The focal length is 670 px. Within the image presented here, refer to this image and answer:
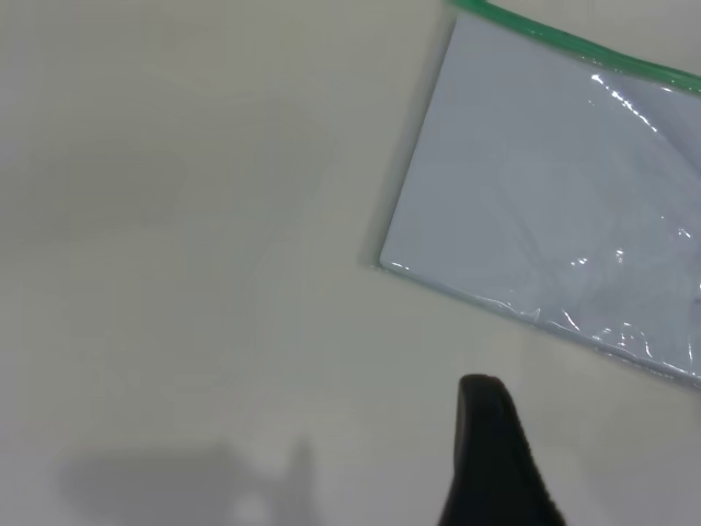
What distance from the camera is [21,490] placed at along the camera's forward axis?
1.215ft

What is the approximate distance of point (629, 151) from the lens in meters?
0.493

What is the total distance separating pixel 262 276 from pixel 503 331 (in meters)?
0.164

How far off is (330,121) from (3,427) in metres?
0.276

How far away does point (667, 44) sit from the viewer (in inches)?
20.51

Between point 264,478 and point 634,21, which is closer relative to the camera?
point 264,478

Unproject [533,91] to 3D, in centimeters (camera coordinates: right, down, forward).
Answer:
(12.9, -13.2, 49.4)

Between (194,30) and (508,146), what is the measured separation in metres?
0.233

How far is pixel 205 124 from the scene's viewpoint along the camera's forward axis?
44.7 cm

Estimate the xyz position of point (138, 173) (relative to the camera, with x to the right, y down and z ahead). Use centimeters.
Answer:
(-14.0, -6.2, 43.0)

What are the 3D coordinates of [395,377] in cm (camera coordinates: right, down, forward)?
(2.4, 6.8, 42.8)

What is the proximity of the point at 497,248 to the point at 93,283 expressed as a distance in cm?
26.1

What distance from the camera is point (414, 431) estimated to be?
0.421 m

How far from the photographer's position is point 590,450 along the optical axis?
1.443 feet

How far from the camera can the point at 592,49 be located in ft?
1.637

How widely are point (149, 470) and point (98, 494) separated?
0.029 metres

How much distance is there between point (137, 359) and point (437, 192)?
8.79 inches

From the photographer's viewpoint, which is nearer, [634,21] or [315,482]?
[315,482]

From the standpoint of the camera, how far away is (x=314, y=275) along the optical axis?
1.428 feet

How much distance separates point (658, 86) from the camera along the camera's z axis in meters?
0.509
